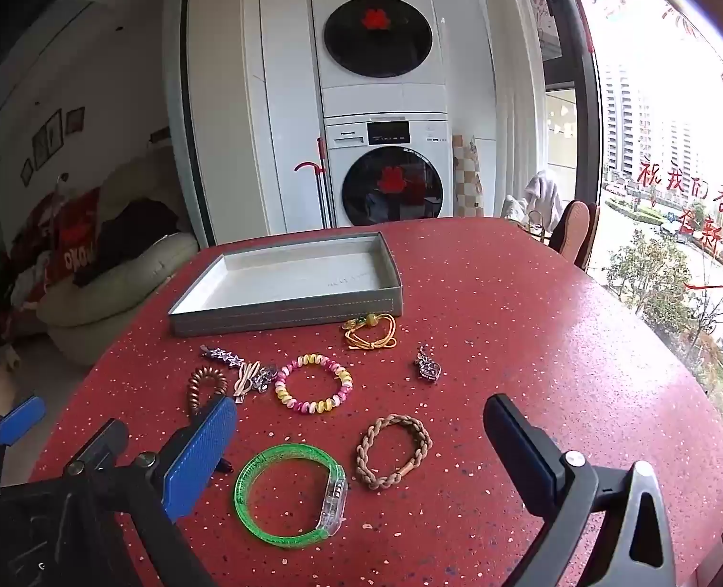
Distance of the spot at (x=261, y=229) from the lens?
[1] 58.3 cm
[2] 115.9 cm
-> [2] 115.9 cm
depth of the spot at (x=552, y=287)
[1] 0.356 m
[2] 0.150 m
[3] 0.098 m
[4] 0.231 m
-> [1] 0.356 m
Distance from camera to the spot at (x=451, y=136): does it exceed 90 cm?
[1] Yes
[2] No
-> [1] Yes
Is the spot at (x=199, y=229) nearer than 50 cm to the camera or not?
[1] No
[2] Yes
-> [1] No
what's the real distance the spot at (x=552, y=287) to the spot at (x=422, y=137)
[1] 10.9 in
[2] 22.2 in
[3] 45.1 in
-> [3] 45.1 in
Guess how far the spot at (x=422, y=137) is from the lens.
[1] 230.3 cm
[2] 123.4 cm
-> [2] 123.4 cm
